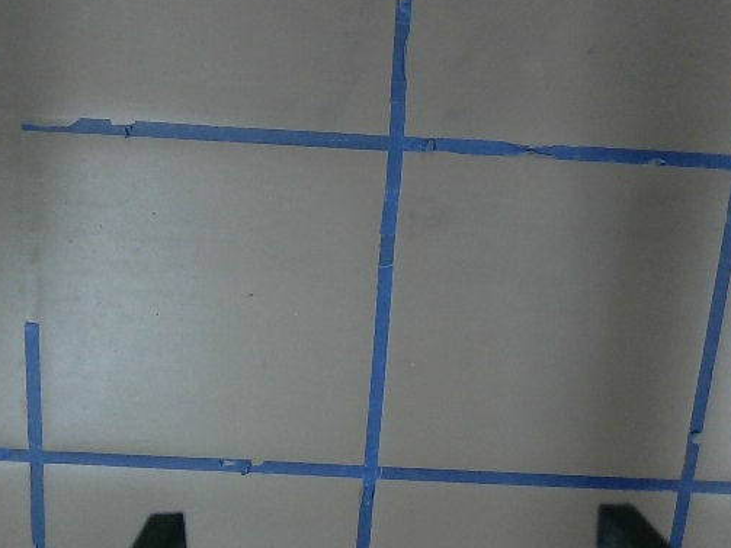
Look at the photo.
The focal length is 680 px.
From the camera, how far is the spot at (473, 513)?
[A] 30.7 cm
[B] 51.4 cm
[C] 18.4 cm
[B]

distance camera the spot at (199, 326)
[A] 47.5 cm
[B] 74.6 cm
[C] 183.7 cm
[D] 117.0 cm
[A]

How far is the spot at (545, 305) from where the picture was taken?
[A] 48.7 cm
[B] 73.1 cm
[A]

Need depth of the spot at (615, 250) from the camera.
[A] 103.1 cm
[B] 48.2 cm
[B]

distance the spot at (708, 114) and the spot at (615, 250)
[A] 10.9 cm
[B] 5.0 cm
[A]

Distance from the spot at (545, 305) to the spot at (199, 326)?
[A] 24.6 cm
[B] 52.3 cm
[A]

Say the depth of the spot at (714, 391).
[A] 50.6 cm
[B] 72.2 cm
[A]

